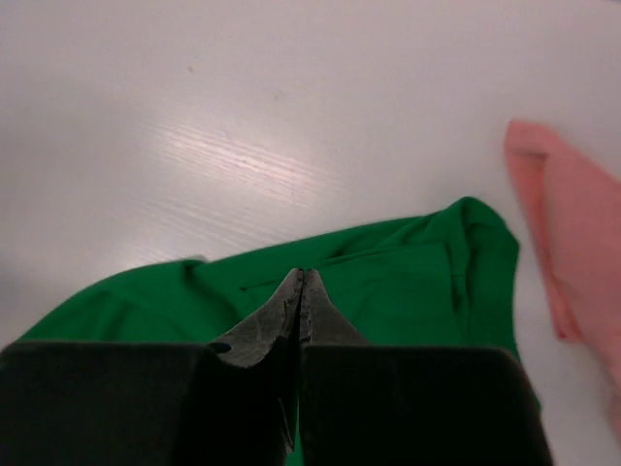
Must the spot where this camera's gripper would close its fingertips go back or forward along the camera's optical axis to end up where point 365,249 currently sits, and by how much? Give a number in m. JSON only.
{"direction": "forward", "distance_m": 0.143}

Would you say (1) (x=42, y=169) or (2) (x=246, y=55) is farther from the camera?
(1) (x=42, y=169)

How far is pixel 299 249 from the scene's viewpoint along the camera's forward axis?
0.981 ft

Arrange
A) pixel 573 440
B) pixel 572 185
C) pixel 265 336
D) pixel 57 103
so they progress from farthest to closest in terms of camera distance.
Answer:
pixel 57 103 → pixel 573 440 → pixel 572 185 → pixel 265 336

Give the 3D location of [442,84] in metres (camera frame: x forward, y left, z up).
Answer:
(0.281, -0.092, 0.108)

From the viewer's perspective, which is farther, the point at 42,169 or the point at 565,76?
the point at 42,169

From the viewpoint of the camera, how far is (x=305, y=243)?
0.980 ft

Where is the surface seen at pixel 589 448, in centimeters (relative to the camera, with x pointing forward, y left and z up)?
(28.7, -20.6, -16.5)

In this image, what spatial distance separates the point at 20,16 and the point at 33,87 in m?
0.060

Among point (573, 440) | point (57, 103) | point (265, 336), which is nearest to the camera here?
point (265, 336)

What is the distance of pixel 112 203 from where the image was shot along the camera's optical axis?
326 millimetres

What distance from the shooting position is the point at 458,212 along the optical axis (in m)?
0.273

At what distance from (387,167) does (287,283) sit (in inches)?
7.46

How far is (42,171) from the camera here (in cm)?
33.3

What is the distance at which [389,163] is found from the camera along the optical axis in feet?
0.956

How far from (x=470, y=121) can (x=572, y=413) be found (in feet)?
0.767

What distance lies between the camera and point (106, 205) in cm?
32.7

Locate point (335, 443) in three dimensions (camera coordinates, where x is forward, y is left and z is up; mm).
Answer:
(29, -1, -16)

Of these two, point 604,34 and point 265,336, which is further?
point 604,34

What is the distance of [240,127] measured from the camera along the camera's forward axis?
0.305 metres

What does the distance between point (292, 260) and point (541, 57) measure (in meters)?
0.235

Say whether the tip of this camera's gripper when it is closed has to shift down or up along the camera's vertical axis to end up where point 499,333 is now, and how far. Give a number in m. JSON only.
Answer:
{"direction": "down", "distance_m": 0.059}

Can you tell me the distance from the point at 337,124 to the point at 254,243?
0.114m

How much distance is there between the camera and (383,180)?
0.961 feet

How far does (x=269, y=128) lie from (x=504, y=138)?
0.581 feet

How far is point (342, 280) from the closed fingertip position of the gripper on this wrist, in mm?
147

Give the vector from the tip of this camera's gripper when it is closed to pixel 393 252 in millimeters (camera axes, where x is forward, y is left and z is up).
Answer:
(136, -61, 2)
